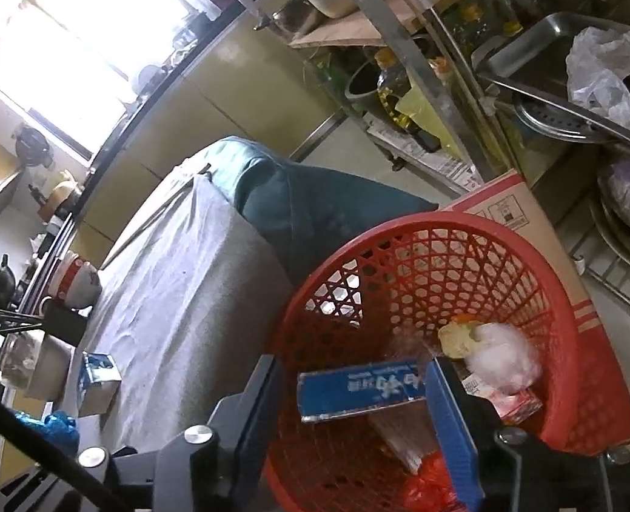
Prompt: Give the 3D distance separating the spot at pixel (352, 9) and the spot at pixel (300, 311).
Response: about 64.8 centimetres

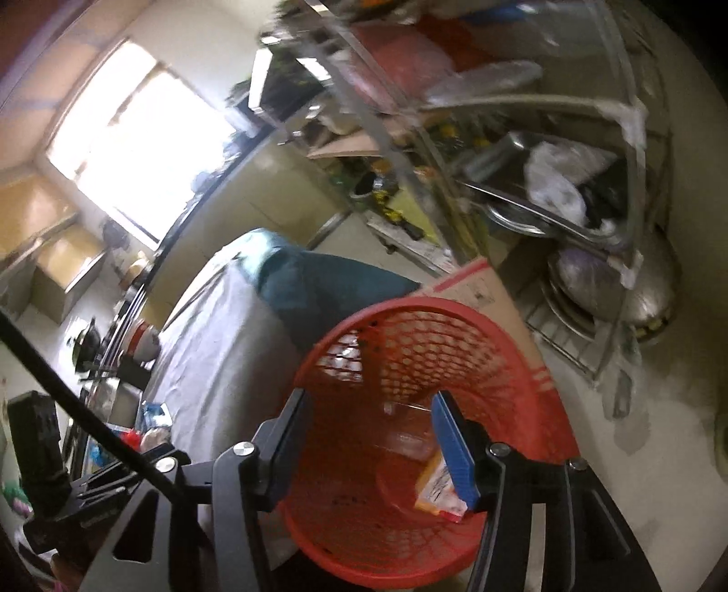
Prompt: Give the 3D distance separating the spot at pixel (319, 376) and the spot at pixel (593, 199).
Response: about 37.9 centimetres

